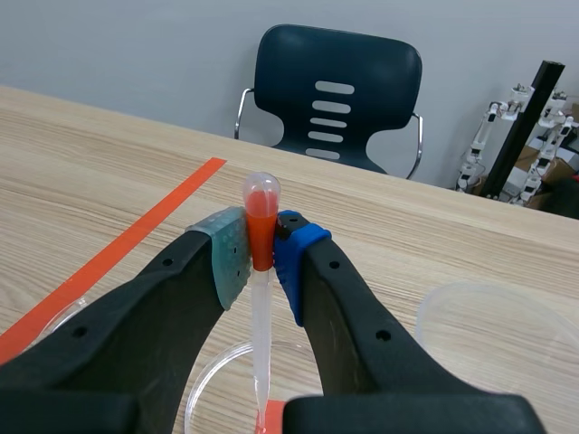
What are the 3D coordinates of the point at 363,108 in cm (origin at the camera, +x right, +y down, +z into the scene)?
(19.6, -30.9, 101.8)

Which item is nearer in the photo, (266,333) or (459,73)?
(266,333)

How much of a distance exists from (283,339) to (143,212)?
0.602 ft

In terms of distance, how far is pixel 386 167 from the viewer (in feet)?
5.037

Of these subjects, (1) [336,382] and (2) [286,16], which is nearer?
(1) [336,382]

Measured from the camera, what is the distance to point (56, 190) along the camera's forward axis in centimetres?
34.0

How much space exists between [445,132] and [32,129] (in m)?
1.516

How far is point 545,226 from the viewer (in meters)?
0.396

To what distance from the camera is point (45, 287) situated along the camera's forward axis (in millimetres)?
247

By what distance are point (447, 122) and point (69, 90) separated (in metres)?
1.391

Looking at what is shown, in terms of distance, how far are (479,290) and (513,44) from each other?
4.715 ft

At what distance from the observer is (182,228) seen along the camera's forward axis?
0.317m

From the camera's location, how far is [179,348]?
8.3cm

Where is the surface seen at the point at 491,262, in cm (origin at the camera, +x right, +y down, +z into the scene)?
(18.6, 4.5, 33.1)

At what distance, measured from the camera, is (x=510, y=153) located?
5.213 ft

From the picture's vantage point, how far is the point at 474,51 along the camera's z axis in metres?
1.313

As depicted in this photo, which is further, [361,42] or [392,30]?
[392,30]
